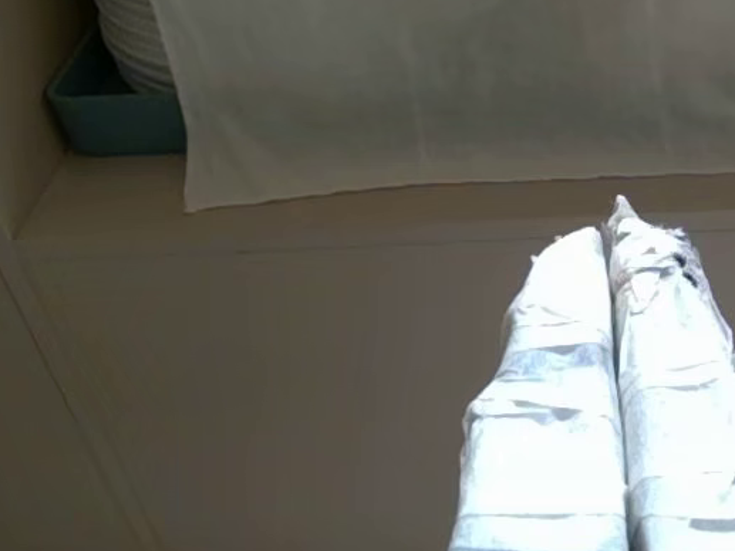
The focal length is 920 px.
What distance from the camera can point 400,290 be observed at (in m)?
0.561

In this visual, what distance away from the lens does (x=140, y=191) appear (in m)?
0.590

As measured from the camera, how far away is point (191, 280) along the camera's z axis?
569mm

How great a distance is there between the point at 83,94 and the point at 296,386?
9.07 inches

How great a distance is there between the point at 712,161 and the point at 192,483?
0.434 meters

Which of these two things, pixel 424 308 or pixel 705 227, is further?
pixel 424 308

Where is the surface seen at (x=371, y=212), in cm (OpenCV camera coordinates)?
(0.4, -3.6, 54.6)

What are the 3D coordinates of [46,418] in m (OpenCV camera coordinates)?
(-0.213, 0.098, 0.658)

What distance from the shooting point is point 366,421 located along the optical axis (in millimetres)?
633

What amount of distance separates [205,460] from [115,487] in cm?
7.6

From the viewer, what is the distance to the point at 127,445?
0.670m

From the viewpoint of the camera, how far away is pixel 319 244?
546mm

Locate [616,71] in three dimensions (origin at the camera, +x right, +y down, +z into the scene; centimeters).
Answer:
(15.0, -12.3, 53.4)

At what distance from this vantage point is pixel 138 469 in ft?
2.247

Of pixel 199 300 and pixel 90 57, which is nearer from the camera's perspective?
pixel 199 300

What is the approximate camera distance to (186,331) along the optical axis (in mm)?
596

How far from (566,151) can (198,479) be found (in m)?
0.359

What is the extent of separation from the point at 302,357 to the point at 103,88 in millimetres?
217

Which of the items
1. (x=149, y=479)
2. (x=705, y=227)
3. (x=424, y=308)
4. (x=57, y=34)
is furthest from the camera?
(x=149, y=479)

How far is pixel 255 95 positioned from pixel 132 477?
0.300 m

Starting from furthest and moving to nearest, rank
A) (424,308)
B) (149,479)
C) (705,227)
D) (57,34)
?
(149,479) → (57,34) → (424,308) → (705,227)

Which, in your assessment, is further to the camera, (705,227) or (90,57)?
(90,57)

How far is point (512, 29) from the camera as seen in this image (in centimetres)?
53.8
